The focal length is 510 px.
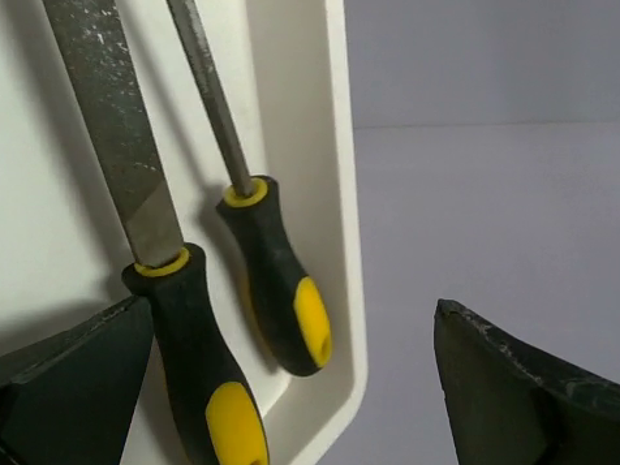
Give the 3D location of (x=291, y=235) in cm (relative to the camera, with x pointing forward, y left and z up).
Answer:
(24.7, 0.9, -0.1)

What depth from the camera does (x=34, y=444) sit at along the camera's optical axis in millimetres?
86

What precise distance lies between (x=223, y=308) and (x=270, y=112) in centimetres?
8.9

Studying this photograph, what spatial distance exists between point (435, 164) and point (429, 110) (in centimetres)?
7.2

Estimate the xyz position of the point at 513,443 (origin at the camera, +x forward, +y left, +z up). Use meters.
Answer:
(0.089, -0.036, -0.038)

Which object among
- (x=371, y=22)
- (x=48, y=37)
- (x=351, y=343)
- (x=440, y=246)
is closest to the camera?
(x=48, y=37)

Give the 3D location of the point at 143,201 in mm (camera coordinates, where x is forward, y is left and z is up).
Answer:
(140, 45, 8)

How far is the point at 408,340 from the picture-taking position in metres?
0.630

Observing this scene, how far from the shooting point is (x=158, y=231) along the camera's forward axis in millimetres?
145

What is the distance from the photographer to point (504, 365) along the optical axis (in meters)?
0.093

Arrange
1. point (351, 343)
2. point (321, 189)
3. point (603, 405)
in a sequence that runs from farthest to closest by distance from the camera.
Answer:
point (351, 343) > point (321, 189) > point (603, 405)

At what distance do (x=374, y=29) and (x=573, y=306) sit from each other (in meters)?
0.370

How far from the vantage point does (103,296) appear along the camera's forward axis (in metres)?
0.155

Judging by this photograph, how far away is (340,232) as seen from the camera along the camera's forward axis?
0.238 metres

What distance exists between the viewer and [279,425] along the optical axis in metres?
0.246

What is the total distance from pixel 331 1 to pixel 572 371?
0.173 metres

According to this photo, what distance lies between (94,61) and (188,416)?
111mm

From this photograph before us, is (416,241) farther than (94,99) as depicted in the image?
Yes

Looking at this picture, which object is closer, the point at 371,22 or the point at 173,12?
the point at 173,12

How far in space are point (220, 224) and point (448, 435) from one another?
0.493 metres

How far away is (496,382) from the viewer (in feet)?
0.318

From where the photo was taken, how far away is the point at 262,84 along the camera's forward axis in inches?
8.96
